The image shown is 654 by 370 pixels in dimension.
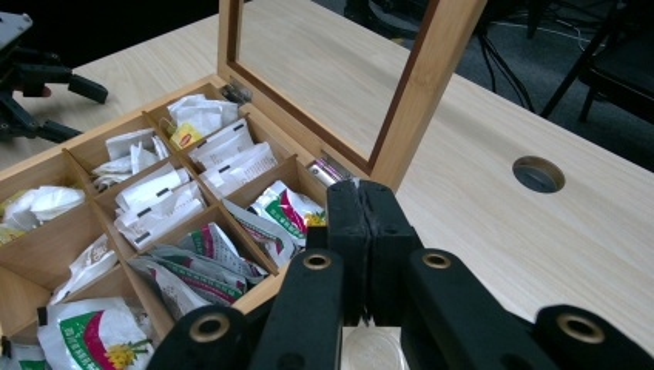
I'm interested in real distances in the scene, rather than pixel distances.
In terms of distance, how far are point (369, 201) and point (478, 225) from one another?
245mm

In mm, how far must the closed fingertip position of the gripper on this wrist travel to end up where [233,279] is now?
126

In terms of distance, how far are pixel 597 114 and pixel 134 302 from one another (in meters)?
1.63

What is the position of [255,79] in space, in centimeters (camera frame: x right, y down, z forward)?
(-6.5, -9.6, 30.5)

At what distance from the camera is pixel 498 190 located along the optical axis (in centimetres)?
33.1

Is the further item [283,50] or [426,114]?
[283,50]

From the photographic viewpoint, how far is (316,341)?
0.05 m

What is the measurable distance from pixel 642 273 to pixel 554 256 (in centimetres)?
6.6

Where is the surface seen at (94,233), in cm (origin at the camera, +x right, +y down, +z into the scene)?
(-18.4, 3.9, 26.4)

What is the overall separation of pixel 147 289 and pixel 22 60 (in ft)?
1.11

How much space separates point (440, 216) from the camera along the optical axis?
12.37 inches

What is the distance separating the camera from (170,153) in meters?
0.28

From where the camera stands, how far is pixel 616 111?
4.253 ft

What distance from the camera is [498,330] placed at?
0.05 meters

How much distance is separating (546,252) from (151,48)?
583 mm

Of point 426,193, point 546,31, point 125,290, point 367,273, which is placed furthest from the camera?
point 546,31

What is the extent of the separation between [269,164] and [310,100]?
6.4 centimetres

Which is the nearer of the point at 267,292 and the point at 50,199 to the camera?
the point at 267,292

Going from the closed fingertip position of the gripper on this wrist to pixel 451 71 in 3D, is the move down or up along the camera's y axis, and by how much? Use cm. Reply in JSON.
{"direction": "up", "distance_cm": 6.7}

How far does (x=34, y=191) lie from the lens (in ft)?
0.91

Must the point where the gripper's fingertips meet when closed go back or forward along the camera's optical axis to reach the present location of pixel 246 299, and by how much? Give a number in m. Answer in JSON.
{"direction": "forward", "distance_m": 0.083}

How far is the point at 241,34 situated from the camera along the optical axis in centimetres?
31.6

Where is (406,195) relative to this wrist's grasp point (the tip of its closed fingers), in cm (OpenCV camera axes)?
(7.0, 0.4, 21.9)

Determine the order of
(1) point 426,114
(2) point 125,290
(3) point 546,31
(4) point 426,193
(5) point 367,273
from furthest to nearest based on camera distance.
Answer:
1. (3) point 546,31
2. (4) point 426,193
3. (2) point 125,290
4. (1) point 426,114
5. (5) point 367,273

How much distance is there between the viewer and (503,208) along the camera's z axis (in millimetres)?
318

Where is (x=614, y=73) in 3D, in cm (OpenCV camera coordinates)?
(69.8, -27.0, 80.7)

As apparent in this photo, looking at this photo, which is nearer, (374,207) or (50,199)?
(374,207)
